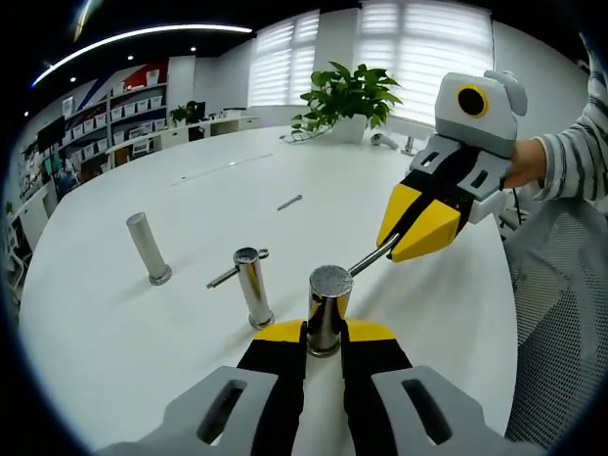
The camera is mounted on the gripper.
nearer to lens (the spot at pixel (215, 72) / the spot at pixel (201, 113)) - The spot at pixel (201, 113).
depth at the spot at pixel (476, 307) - 13.7cm.
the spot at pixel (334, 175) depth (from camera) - 41.4cm.
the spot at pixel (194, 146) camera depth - 73.7cm.
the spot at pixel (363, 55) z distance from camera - 188.6cm.
